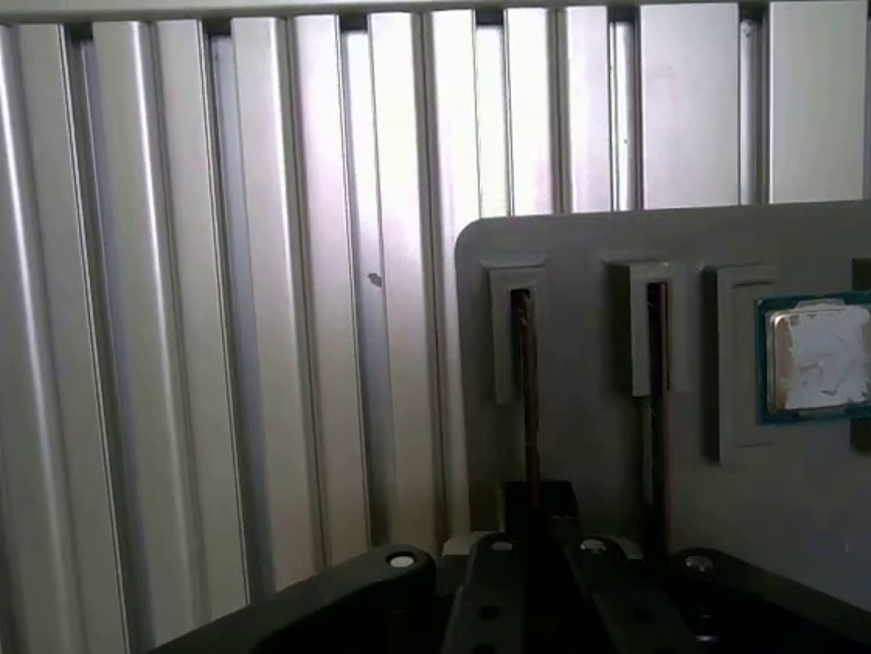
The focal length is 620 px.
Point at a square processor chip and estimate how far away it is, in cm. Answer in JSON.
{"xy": [817, 342], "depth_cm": 17.2}
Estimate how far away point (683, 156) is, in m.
0.184
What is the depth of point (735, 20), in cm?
18.1
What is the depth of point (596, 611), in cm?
8.9
